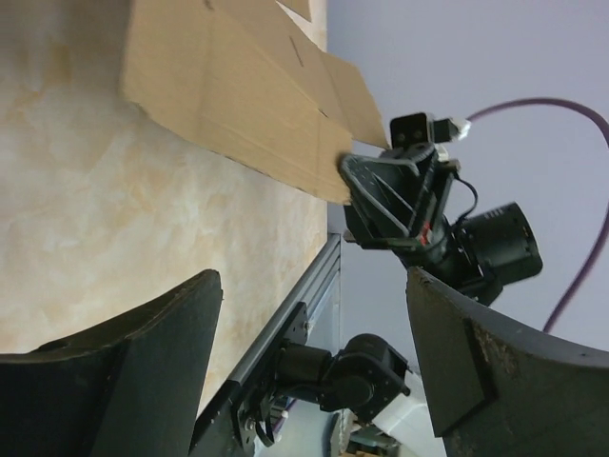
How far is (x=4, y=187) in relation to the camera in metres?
0.154

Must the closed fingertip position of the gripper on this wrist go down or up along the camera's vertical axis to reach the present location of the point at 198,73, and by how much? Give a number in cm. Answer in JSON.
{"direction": "up", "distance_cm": 8.2}

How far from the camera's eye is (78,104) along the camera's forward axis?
7.13 inches

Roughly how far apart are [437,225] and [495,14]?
1.248 feet

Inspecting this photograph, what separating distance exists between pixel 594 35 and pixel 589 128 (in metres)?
0.116

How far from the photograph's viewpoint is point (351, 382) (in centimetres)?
38.6

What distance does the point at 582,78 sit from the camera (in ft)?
1.613

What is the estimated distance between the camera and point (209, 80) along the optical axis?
15.7cm

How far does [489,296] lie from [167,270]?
0.927 ft

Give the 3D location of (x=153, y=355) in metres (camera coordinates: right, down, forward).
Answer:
(-0.037, 0.030, 0.088)

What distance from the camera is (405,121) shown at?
372 mm

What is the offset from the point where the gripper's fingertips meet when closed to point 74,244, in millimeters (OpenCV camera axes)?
(-121, -11, 39)

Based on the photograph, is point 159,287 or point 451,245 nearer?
point 159,287

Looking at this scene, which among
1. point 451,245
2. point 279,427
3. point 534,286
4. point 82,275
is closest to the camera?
point 82,275

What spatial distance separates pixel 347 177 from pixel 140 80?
0.158m

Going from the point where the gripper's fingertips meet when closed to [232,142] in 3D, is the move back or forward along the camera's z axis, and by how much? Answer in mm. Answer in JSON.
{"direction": "forward", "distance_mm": 21}

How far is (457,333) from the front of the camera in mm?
94

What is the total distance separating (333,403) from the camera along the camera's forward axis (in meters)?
0.400

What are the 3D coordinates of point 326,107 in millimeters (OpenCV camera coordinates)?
(12, -84, 257)

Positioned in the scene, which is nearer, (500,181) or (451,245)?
(451,245)

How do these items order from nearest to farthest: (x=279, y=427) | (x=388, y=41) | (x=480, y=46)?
(x=279, y=427), (x=480, y=46), (x=388, y=41)

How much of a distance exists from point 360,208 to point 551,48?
0.423 m

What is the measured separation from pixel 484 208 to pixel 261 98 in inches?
19.67

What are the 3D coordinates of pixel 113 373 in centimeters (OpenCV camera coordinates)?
(-3.8, 2.8, 7.1)

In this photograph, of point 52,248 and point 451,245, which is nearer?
point 52,248

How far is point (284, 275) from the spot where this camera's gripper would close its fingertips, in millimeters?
331

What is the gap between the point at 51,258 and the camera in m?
0.177
